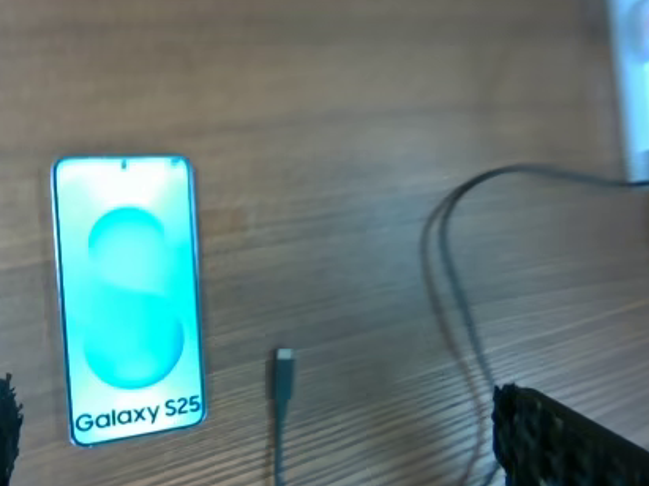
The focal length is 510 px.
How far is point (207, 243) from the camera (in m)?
0.288
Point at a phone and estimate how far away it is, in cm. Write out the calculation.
Location: (123, 198)
Opposite edges: (121, 157), (136, 436)
Size in the image = √((136 - 121)² + (436 - 157)²) = 279 px
Physical size ≈ 14.5 cm
Depth = focal length × physical size / size in the image = 510 × 14.5 / 279 = 26.5 cm
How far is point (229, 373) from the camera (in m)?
0.292
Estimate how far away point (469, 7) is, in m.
0.360
